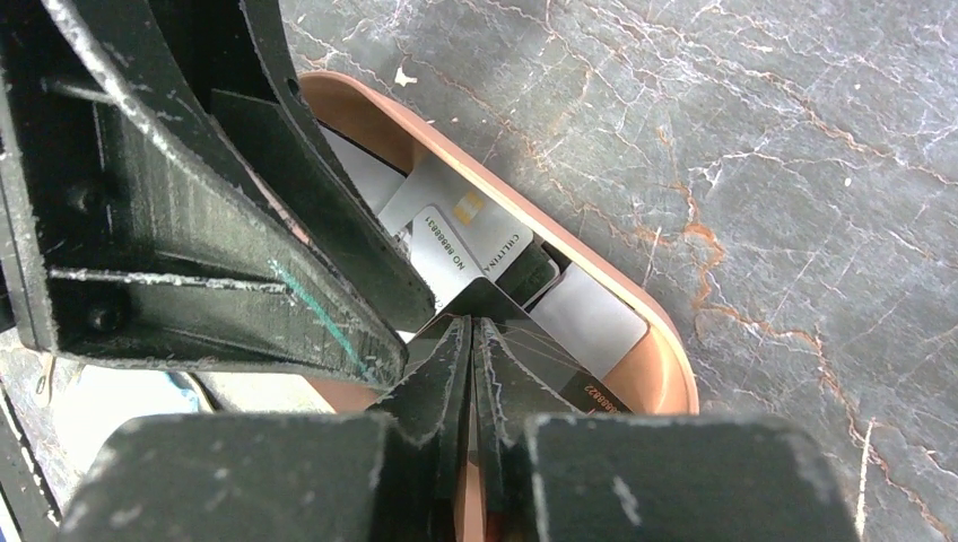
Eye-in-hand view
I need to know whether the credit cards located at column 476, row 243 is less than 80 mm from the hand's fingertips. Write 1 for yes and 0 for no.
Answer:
1
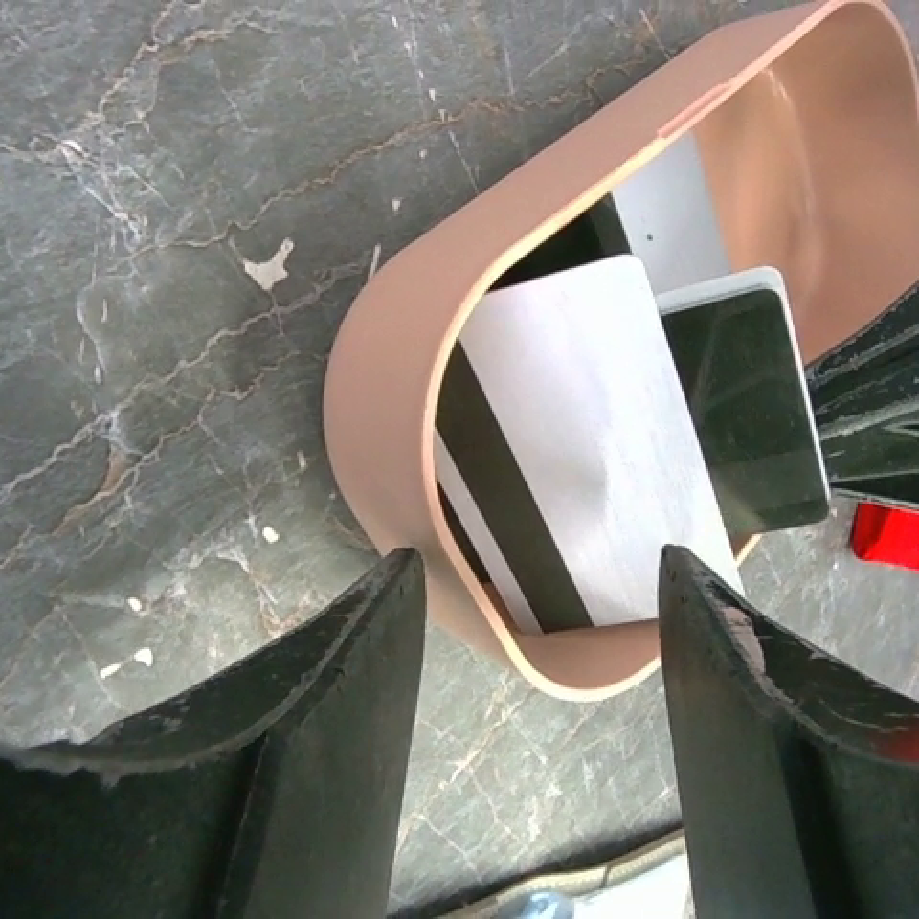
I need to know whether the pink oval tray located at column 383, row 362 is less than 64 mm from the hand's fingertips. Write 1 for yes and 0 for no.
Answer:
1
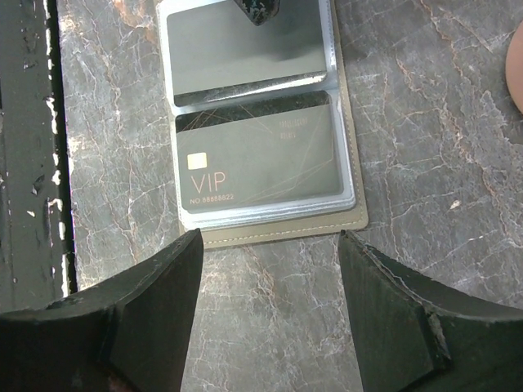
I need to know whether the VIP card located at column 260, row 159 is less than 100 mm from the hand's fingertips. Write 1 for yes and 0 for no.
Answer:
1
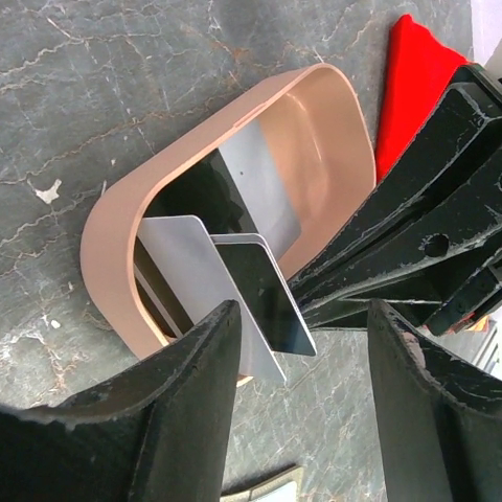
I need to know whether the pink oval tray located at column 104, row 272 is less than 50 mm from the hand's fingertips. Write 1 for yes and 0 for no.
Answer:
0
